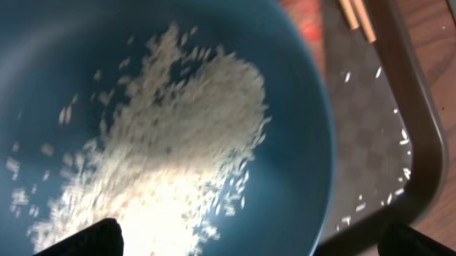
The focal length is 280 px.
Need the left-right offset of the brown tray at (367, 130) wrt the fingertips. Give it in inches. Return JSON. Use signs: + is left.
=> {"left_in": -3.1}
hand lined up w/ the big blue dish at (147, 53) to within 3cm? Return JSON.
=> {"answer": false}
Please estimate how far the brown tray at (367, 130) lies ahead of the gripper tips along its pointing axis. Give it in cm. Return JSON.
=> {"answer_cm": 9.6}
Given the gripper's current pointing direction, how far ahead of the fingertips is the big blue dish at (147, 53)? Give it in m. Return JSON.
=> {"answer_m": 0.084}
